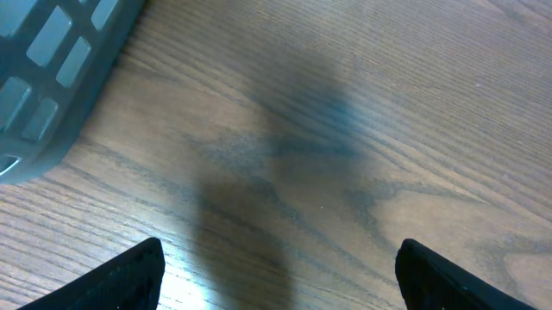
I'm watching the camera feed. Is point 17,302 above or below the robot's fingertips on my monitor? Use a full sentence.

In the photo, point 17,302 is below the robot's fingertips.

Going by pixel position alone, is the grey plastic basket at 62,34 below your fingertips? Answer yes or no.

No.

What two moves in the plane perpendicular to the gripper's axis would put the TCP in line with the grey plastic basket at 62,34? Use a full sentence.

The sideways and vertical offset from the gripper's axis to the grey plastic basket at 62,34 is 0.10 m left and 0.07 m up.

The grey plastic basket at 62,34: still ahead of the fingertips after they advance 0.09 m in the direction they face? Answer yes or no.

no

